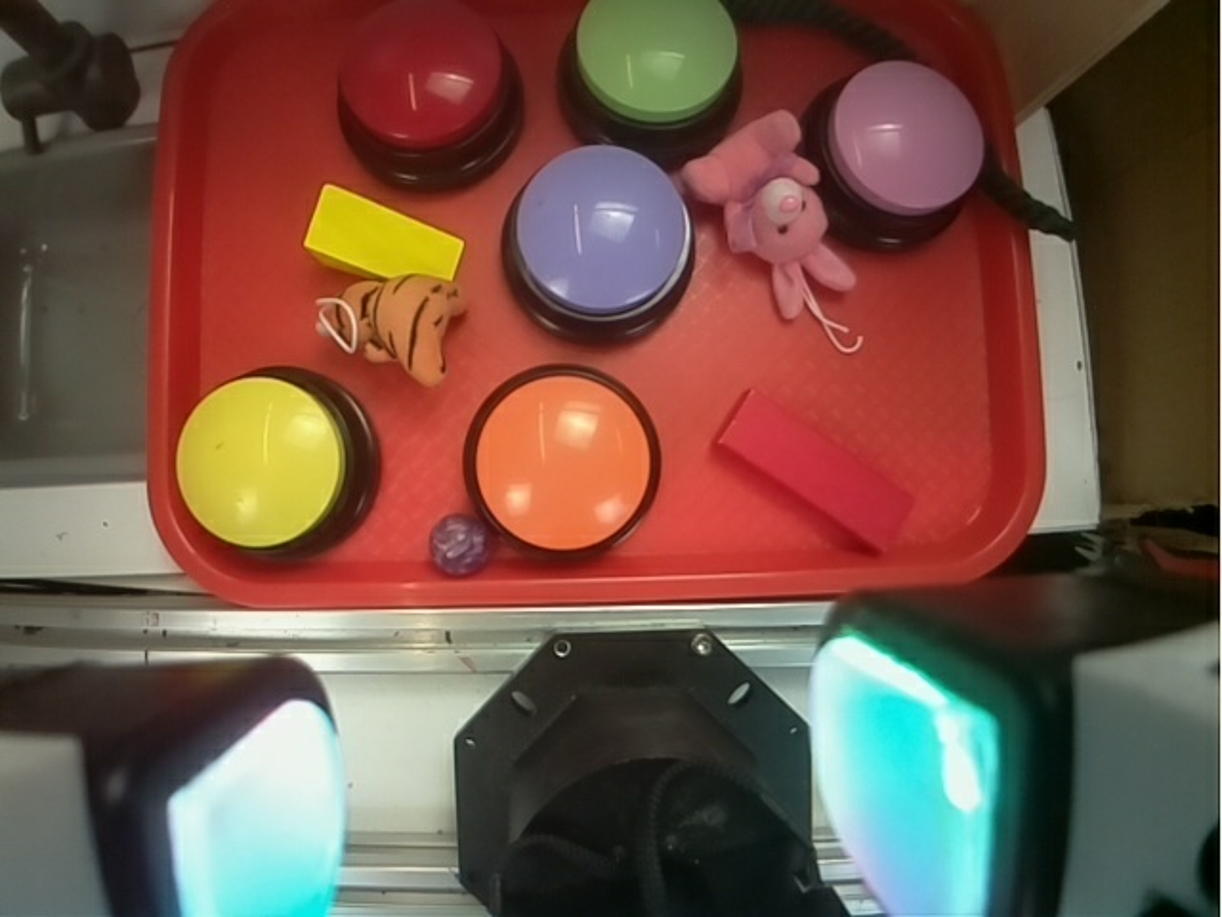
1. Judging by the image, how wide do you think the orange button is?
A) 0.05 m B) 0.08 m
B
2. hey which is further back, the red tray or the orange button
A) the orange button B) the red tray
B
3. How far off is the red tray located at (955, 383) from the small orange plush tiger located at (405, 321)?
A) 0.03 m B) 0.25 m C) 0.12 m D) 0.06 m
B
